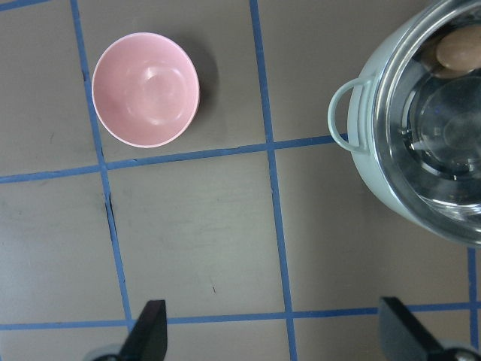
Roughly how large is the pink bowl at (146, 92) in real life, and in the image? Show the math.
True span ≈ 13.2 cm
Opposite edges: (140, 33), (151, 146)
Span in the image = √((151 - 140)² + (146 - 33)²) = 114 px
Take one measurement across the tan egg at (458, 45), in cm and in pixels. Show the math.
True span ≈ 4.0 cm
Opposite edges: (458, 29), (458, 71)
Span in the image = 71 - 29 = 42 px
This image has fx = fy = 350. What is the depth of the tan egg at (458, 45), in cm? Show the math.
Distance = focal length · true span / span in the image = 350 · 4.0 / 42 = 33.3 cm
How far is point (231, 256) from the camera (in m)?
0.483
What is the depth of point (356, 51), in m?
0.425
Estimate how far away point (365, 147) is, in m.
0.324
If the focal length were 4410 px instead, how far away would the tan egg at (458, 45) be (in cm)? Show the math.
Distance = focal length · true span / span in the image = 4410 · 4.0 / 42 = 420.0 cm
